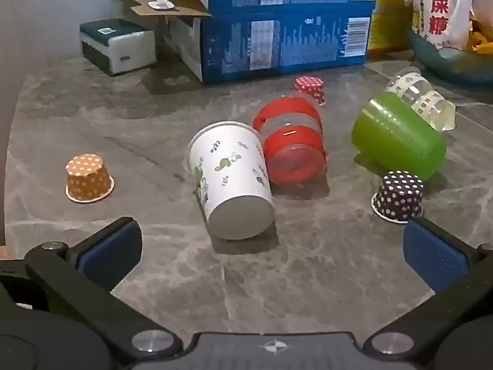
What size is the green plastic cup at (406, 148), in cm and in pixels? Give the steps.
True size: about 9.5 cm
Edges: (362, 110), (434, 172)
Size in the image = sqrt((434 - 362)^2 + (172 - 110)^2) = 95 px
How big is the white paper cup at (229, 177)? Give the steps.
True size: about 9.7 cm
Edges: (217, 123), (243, 238)
Size in the image = sqrt((243 - 217)^2 + (238 - 123)^2) = 118 px
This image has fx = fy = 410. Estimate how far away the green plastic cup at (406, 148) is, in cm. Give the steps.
Distance = focal length * true size / size in the image = 410 * 9.5 / 95 = 41.0 cm
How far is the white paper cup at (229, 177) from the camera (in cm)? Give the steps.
Distance = focal length * true size / size in the image = 410 * 9.7 / 118 = 33.7 cm
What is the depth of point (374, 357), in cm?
5.8
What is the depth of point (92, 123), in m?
0.470
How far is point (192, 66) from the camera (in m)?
0.605
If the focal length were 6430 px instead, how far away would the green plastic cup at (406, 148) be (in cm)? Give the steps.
Distance = focal length * true size / size in the image = 6430 * 9.5 / 95 = 643.0 cm
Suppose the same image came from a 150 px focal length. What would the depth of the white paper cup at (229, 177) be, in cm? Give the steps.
Distance = focal length * true size / size in the image = 150 * 9.7 / 118 = 12.3 cm
